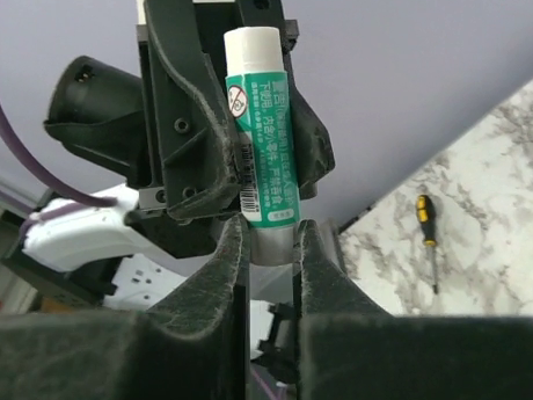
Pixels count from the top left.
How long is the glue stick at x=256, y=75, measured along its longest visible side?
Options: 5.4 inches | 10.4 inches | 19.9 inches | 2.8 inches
2.8 inches

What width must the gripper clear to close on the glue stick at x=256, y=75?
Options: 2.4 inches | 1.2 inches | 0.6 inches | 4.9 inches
0.6 inches

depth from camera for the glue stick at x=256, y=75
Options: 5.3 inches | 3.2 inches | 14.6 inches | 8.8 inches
5.3 inches

